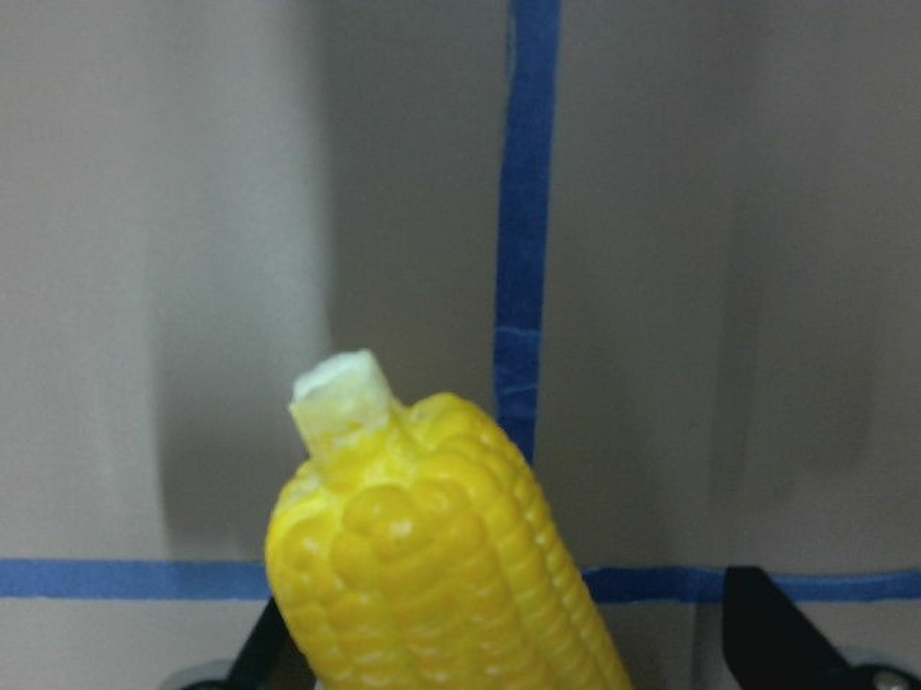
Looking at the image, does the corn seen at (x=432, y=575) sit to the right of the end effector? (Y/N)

N.

